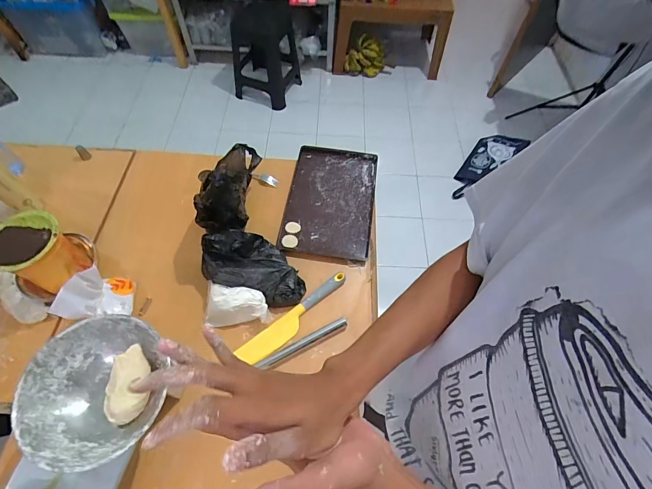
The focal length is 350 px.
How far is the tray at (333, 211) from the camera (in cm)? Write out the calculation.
Edge pixels: (338, 149), (323, 257)
True size: about 31.2 cm
Size in the image = sqrt((338 - 323)^2 + (257 - 149)^2) = 109 px
Distance = focal length * true size / size in the image = 350 * 31.2 / 109 = 100.2 cm
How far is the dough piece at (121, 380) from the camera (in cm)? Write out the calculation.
Edge pixels: (134, 344), (123, 425)
True size: about 13.4 cm
Size in the image = sqrt((134 - 123)^2 + (425 - 344)^2) = 82 px
Distance = focal length * true size / size in the image = 350 * 13.4 / 82 = 57.2 cm
